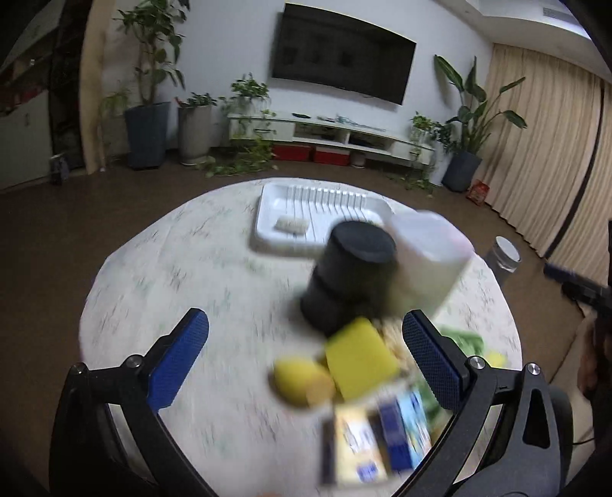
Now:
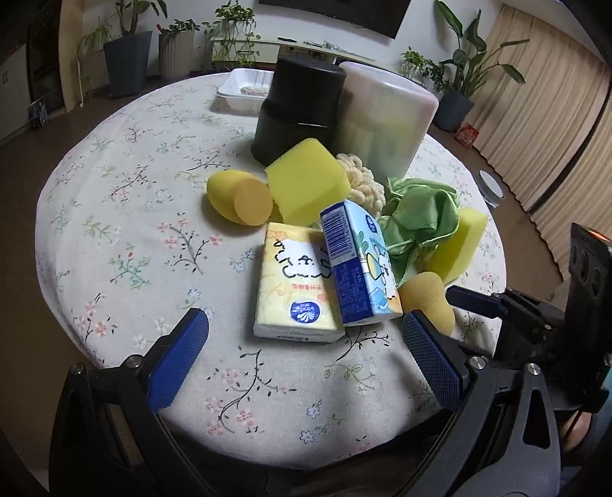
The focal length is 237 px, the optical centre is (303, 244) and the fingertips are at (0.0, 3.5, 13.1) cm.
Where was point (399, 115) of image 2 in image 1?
[438, 278]
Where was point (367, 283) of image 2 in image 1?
[411, 455]
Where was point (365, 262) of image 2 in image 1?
[410, 443]
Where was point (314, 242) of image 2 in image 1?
[371, 421]
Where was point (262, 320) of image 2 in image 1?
[341, 483]
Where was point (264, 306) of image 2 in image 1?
[341, 475]
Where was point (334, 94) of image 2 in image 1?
[383, 274]
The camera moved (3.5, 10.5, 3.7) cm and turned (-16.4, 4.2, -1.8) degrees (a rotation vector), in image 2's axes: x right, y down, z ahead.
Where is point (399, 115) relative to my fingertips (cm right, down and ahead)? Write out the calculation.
Match in image 1: (438, 278)
Lens distortion: too large to triangulate
Depth by eye: about 19.4 cm
Right of the camera: about 9.4 cm
Down from the camera: about -12.7 cm
From the fingertips = (right, down, depth) - fingertips = (9.4, -12.7, 19.4) - (0.0, 3.5, 13.1) = (9.4, -16.2, 6.3) cm
Between the fingers? no
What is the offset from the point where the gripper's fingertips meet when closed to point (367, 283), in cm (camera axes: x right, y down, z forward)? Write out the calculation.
Match in image 1: (411, 455)
Lens distortion: too large to triangulate
Depth by eye: about 12.0 cm
Right of the camera = (x - centre x) * depth / focal length = (367 - 303) * 12.0 / 237 = 3.2 cm
Down from the camera = (y - centre y) * depth / focal length = (283 - 244) * 12.0 / 237 = 2.0 cm
From the fingertips = (right, down, depth) - fingertips = (3.2, 2.0, 12.0) - (0.0, 3.5, 13.1) = (3.2, -1.5, -1.1) cm
Between the fingers? maybe
